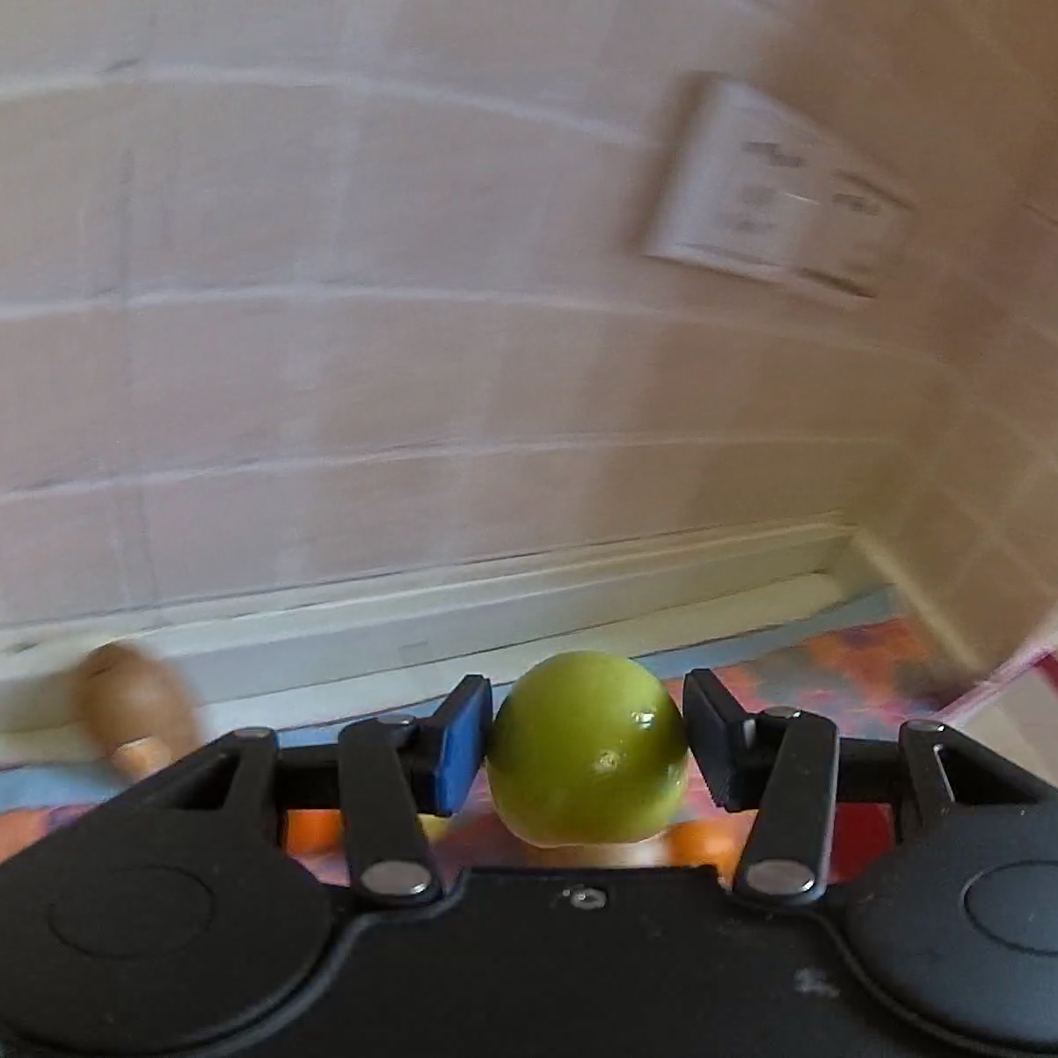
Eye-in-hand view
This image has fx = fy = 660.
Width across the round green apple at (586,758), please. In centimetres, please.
I'd put it at 4.2 centimetres.
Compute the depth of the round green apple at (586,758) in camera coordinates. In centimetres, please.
It's about 12.6 centimetres away.
